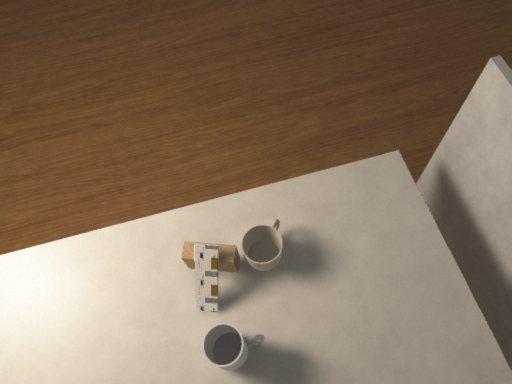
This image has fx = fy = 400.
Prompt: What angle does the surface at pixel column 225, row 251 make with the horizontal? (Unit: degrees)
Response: 0°

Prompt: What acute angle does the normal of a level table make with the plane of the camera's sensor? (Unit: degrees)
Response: 63°

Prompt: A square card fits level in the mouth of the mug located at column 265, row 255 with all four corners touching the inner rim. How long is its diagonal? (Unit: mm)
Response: 82 mm

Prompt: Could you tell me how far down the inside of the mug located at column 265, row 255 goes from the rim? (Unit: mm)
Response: 69 mm

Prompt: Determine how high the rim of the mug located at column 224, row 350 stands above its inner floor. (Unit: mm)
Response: 98 mm

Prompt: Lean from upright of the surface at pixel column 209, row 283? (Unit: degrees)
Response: 48°

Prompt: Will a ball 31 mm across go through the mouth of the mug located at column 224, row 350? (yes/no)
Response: yes

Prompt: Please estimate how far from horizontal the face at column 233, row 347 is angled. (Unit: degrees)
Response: 0°

